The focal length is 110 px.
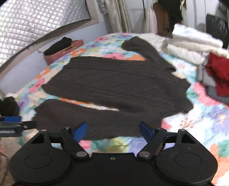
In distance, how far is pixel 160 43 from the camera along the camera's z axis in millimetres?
658

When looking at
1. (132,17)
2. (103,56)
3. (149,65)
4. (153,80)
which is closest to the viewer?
(153,80)

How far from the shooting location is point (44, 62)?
1.07 meters

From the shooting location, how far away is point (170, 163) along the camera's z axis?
45mm

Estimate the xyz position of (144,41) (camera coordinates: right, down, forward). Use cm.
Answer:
(22.2, -40.7, 65.9)

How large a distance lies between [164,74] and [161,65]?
0.07 metres

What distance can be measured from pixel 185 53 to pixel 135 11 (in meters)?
1.41

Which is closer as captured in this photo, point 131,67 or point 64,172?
point 64,172

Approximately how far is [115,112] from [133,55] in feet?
1.49

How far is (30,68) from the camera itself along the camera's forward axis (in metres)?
0.96

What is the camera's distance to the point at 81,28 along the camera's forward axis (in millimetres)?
1249

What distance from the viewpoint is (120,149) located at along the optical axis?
0.26m

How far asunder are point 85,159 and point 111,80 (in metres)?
0.45

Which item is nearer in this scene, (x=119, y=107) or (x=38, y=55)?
(x=119, y=107)

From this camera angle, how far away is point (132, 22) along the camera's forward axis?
147.7 centimetres

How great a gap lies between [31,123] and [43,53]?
1.17 meters

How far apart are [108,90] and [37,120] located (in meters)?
0.36

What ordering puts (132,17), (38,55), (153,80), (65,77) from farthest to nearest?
(132,17), (38,55), (65,77), (153,80)

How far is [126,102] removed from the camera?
357mm

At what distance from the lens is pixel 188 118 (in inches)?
11.62

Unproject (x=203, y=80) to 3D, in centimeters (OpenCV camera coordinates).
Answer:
(40.7, -8.4, 35.2)

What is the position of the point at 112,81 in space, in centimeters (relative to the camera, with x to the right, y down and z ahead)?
(-0.1, -7.9, 47.6)

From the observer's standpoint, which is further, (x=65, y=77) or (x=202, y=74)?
(x=65, y=77)
